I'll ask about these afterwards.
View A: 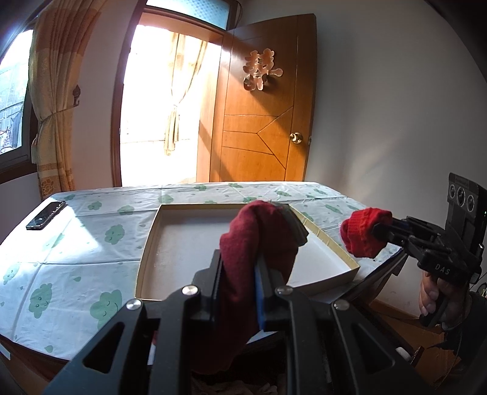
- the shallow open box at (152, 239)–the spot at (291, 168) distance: 92 centimetres.
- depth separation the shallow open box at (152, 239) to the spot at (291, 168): 76 centimetres.
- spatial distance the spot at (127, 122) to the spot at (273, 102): 218 centimetres.
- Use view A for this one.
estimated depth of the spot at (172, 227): 34 centimetres.
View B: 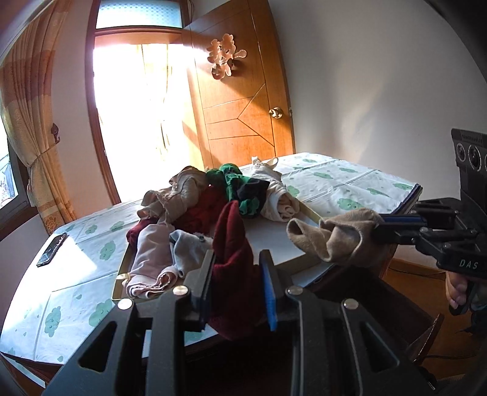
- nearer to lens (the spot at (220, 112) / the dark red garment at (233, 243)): The dark red garment at (233, 243).
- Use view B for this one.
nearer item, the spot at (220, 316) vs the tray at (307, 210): The spot at (220, 316).
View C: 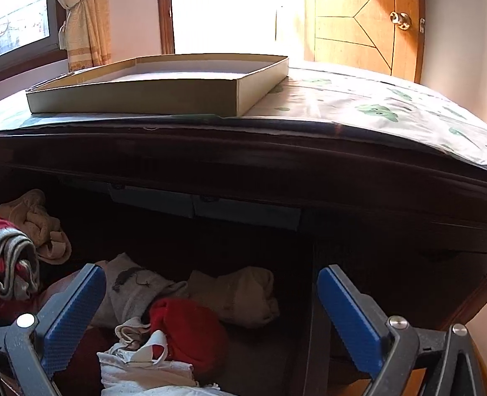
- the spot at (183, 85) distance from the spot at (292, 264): 20 centimetres.
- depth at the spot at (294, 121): 16 centimetres.
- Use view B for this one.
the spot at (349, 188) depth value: 40 centimetres.
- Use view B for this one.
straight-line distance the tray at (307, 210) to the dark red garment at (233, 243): 23 centimetres.
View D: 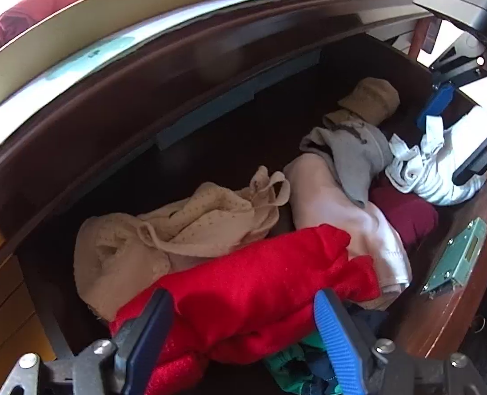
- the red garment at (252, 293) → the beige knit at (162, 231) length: 7 centimetres.
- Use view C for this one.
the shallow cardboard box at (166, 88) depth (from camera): 17 centimetres.
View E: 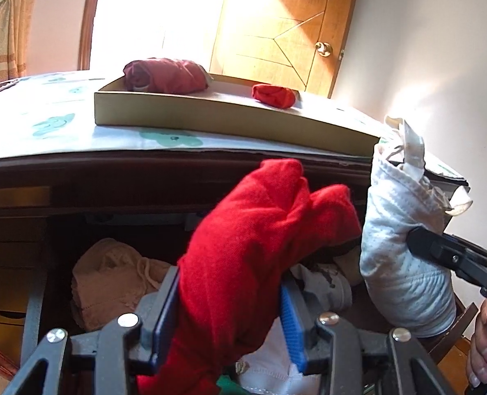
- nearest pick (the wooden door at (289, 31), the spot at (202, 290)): The spot at (202, 290).
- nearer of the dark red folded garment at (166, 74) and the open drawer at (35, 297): The open drawer.
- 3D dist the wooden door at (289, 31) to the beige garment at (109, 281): 122 centimetres.
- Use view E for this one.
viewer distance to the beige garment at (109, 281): 18 centimetres.
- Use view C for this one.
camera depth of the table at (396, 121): 19 centimetres.
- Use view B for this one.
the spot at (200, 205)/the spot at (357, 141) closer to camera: The spot at (200, 205).
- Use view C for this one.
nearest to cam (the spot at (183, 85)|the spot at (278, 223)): The spot at (183, 85).
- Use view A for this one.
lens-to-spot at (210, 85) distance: 128 centimetres.
